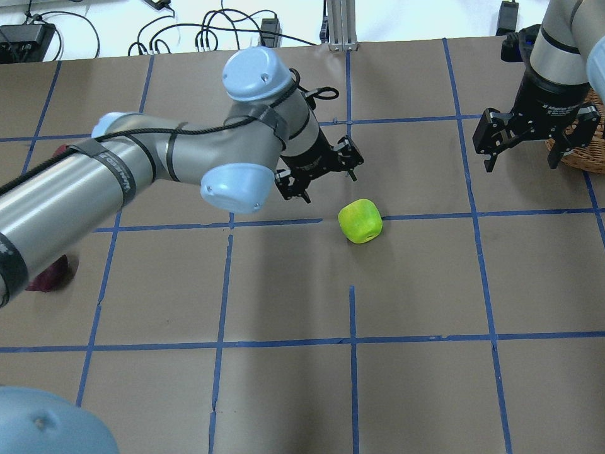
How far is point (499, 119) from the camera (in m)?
0.559
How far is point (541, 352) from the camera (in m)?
0.763
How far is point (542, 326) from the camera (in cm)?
77.6
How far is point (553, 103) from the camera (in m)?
0.497
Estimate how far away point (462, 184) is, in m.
0.903
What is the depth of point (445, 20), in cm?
120.1
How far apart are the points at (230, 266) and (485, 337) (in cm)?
49.3
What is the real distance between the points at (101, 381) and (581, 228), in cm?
93.0
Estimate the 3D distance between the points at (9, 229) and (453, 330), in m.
0.662
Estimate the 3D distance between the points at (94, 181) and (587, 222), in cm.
83.6
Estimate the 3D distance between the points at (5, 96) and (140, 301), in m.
0.690
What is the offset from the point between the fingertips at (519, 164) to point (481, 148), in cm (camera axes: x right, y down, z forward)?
-7.1, -1.4, -4.9
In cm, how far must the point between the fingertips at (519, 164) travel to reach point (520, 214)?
25.4
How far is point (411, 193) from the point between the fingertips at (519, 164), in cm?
28.6
